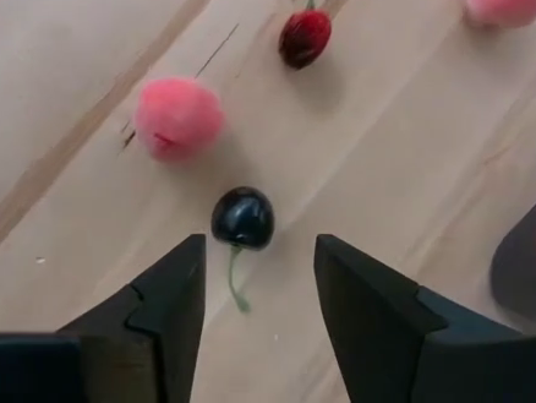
If I put my fingers on the left side of the pink berry at pixel (178, 116), from the camera's view, are they between the pink berry at pixel (178, 116) and the dark red cherry at pixel (304, 37)? no
Would pushing the dark red cherry at pixel (304, 37) to the right, as seen from the camera, move it toward the pink berry at pixel (178, 116)? no
If the image were displayed upside down on a monitor, which of the pink berry at pixel (178, 116) or the dark red cherry at pixel (304, 37) would a viewer see further up the screen? the pink berry
